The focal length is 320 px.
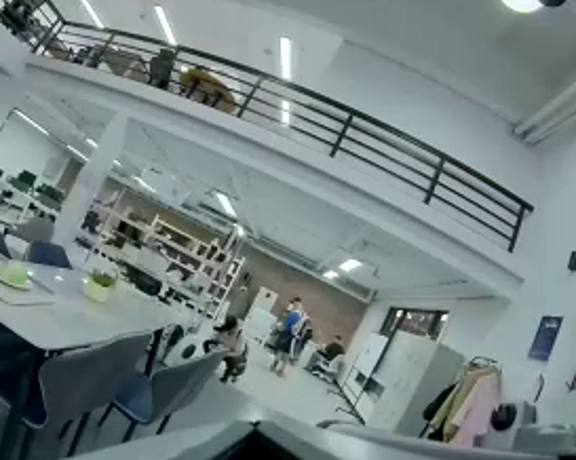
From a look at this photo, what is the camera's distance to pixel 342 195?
3610mm

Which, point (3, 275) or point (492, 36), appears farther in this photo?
point (492, 36)

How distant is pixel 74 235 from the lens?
11.641 ft

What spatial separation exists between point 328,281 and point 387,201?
3.698m

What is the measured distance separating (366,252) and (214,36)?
5.322m

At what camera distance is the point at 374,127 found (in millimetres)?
4075

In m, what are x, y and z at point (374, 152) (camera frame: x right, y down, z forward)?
(1.076, -0.964, 3.945)

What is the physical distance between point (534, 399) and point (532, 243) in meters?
2.122

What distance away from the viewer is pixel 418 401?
11.696ft

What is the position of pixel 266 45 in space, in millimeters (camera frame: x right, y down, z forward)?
(-347, -3606, 5863)

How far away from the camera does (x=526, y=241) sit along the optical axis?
12.032ft

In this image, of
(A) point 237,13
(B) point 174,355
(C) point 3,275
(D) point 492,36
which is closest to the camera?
(C) point 3,275

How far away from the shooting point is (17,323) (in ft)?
2.300

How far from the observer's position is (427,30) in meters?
3.909

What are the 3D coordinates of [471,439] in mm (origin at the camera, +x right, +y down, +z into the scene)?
(1629, 1738, 2221)

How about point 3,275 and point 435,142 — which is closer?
point 3,275

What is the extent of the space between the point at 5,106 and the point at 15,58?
1.574m

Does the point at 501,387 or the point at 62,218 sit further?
the point at 62,218

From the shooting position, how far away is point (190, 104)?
3.715 metres

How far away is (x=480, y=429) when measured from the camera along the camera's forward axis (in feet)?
7.368

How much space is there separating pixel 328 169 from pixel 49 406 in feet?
10.912

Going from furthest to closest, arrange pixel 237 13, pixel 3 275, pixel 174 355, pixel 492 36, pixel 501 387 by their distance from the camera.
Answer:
pixel 237 13 > pixel 492 36 > pixel 174 355 > pixel 501 387 > pixel 3 275

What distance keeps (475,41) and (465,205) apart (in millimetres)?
2276
